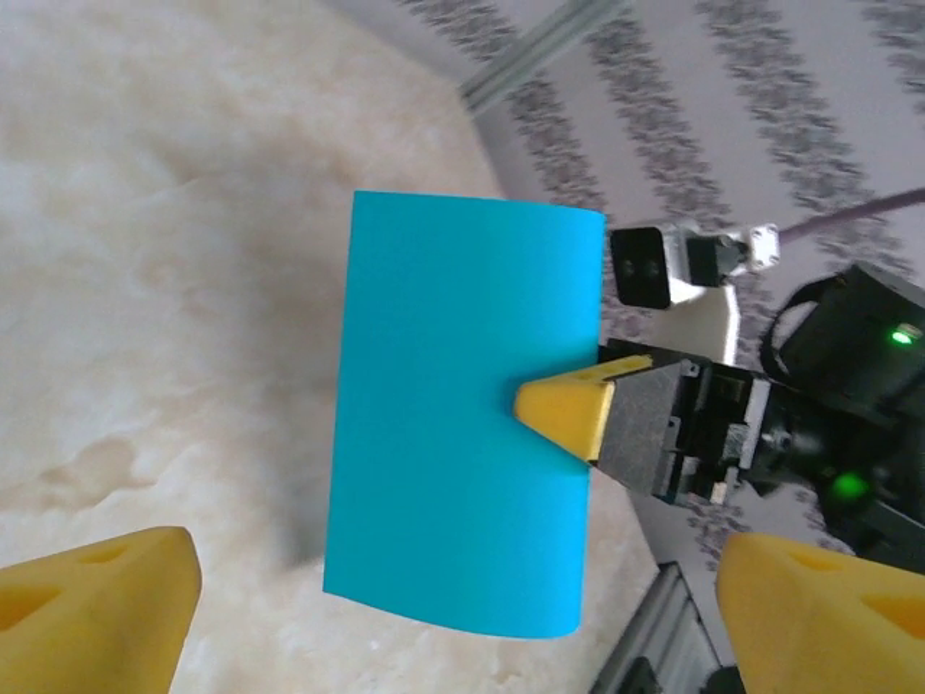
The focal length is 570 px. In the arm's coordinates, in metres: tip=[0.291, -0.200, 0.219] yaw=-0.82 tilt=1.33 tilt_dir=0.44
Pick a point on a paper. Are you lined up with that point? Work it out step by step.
Paper: at (457, 435)
Going straight down, the gripper lands: left of the picture
Error right in the picture: about 0.093 m
Error up in the picture: about 0.101 m
Picture right, in the arm's axes = (cos(yaw), sin(yaw)) = (cos(-0.82), sin(-0.82)) = (0.682, -0.731)
Picture up, in the arm's axes = (-sin(yaw), cos(yaw)) = (0.731, 0.682)
Move = error right * picture right + error up * picture up = 0.093 * (0.682, -0.731) + 0.101 * (0.731, 0.682) = (0.137, 0.001) m
Goal = tip + move = (0.291, -0.200) + (0.137, 0.001) = (0.428, -0.199) m
Distance to move = sqrt(0.137^2 + 0.001^2) = 0.137 m
Lined up (within 0.02 m)? 0.137 >= 0.02, so no
